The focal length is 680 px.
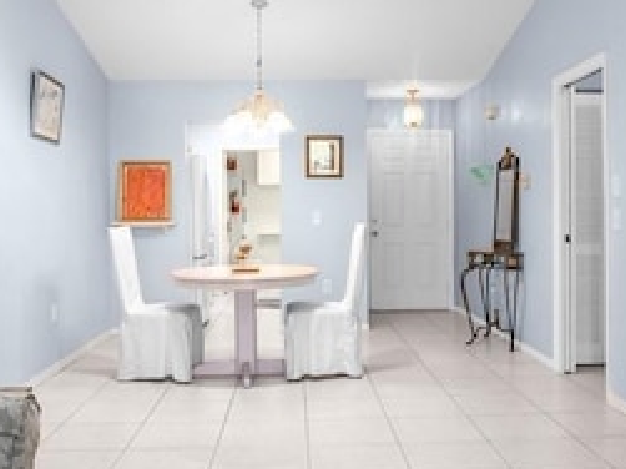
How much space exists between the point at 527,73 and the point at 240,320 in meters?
2.90

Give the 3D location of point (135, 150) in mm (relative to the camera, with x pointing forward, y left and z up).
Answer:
(6586, 1699, 809)

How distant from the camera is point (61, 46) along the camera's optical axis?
511cm

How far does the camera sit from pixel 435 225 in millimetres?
7816

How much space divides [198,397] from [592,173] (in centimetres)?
305

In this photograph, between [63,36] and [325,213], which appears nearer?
[63,36]

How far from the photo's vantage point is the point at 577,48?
4307 mm

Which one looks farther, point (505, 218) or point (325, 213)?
point (325, 213)

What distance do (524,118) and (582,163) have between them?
2.63 ft

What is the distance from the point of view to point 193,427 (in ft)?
12.0

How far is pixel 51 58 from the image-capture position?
4.90 meters

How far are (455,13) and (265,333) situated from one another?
3331 millimetres

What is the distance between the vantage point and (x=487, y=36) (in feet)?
18.4

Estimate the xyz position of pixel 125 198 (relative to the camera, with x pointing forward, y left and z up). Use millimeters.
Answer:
(6508, 1772, 348)

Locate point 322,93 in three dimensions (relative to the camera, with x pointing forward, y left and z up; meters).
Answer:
(6.67, -0.10, 1.39)

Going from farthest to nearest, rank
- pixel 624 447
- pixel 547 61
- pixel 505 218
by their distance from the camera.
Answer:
pixel 505 218
pixel 547 61
pixel 624 447

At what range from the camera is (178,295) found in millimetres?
6633

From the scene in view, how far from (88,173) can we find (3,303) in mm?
2105

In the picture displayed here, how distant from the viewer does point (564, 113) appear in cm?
463

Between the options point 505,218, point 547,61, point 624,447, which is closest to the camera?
point 624,447

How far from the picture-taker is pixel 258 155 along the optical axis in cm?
1009

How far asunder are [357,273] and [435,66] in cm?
245

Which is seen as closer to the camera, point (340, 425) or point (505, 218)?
point (340, 425)
